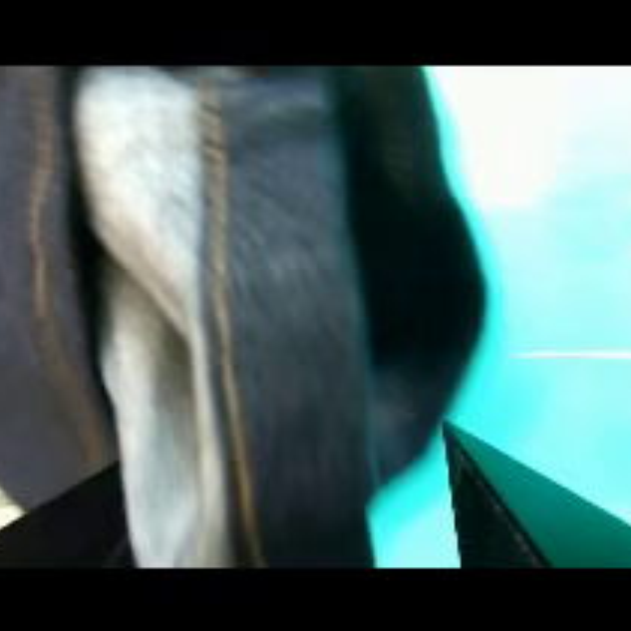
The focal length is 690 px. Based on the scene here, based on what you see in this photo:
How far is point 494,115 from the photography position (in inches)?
7.10

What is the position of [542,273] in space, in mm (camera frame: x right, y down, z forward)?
(62, -11, 192)

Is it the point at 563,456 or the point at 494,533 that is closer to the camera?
the point at 494,533

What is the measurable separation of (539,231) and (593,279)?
0.061ft

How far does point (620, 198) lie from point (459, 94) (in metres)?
0.05

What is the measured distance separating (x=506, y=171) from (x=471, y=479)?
81 millimetres

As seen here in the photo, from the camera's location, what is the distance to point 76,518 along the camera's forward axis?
0.374 ft

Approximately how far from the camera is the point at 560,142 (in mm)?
175

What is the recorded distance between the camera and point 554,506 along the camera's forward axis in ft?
0.41

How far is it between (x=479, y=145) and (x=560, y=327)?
5.5 centimetres

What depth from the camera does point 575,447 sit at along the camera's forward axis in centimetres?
20.9

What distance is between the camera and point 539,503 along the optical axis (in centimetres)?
12.8

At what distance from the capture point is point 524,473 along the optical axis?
0.465ft

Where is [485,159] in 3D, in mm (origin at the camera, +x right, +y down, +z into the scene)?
(45, -41, 187)

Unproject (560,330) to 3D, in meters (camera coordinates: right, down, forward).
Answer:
(0.068, 0.004, 0.196)

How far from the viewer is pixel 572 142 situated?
0.569ft

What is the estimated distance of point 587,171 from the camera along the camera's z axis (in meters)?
0.17

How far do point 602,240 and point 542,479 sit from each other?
0.234ft

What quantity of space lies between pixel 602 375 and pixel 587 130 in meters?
0.07
